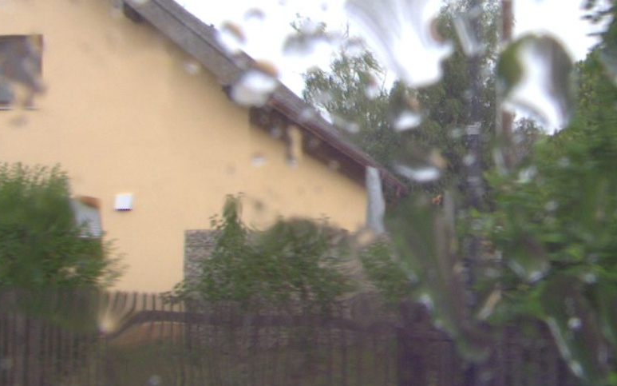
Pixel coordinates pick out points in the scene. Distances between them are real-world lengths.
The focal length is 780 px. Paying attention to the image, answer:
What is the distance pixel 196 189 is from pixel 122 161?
4.36ft

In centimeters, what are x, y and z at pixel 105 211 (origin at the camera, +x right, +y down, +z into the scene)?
(-326, 32, 1369)

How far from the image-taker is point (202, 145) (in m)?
13.2

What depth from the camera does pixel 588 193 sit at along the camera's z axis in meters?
4.54

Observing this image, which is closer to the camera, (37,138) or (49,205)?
(49,205)

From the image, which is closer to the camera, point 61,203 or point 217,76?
point 61,203

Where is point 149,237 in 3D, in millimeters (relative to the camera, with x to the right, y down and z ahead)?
(-2504, 725, 13337)

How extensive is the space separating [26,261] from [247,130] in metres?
5.94

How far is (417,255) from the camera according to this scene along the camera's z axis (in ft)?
31.4

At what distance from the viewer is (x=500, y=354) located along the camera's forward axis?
473 cm

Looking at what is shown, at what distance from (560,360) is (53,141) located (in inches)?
447

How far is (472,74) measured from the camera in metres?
4.49

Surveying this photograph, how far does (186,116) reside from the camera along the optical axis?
43.9 feet

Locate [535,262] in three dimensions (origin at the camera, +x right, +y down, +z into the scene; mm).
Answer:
(1286, 374, 4302)

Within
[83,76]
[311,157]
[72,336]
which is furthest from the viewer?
[311,157]

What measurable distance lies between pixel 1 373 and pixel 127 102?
7.04m

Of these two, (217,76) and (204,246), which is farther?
(217,76)

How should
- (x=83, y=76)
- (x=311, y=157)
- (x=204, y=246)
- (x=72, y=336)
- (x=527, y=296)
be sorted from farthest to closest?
(x=311, y=157) → (x=83, y=76) → (x=204, y=246) → (x=72, y=336) → (x=527, y=296)

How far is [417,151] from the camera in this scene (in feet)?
121

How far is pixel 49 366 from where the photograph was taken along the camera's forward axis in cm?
700

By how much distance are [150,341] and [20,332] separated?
4.98 ft

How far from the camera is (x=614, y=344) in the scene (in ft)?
13.2

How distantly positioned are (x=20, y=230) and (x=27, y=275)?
397 millimetres
